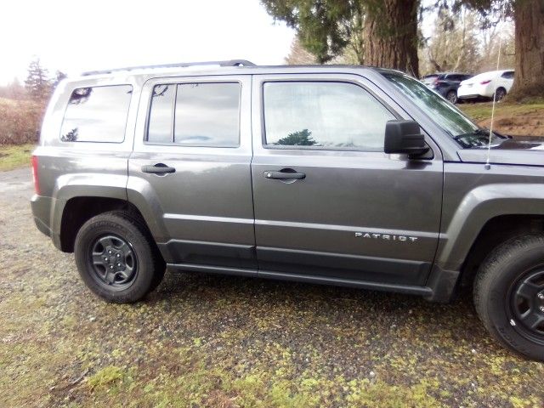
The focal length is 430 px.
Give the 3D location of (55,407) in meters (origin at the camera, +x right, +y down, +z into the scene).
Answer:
(-1.23, 1.15, 2.46)

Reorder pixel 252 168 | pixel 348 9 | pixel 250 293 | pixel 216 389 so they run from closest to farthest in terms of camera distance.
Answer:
pixel 216 389 < pixel 252 168 < pixel 250 293 < pixel 348 9

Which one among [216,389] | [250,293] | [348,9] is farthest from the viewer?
[348,9]

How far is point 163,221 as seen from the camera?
3.34 m

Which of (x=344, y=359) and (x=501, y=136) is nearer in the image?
(x=344, y=359)

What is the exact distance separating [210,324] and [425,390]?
155cm

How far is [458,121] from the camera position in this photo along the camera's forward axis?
3.17 m

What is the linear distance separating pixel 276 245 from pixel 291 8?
8.73m

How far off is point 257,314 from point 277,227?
0.77 meters

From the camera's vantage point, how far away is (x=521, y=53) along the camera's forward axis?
12188 millimetres

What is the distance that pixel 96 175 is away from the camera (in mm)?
3457

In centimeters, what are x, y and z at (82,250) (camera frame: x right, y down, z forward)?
(-158, 39, 362)

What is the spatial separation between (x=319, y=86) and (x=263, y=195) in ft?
2.77

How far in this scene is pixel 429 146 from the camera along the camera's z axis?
2705mm

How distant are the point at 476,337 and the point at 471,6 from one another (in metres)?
6.63

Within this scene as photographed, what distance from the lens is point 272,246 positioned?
3.13 m

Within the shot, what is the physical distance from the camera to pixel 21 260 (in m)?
4.71

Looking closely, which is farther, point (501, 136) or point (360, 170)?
point (501, 136)

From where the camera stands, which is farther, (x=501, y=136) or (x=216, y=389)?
(x=501, y=136)

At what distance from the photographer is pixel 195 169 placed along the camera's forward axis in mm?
3176

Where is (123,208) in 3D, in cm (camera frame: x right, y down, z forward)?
(-125, 4, 364)

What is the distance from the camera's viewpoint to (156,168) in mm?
3271

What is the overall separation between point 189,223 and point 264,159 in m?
0.77
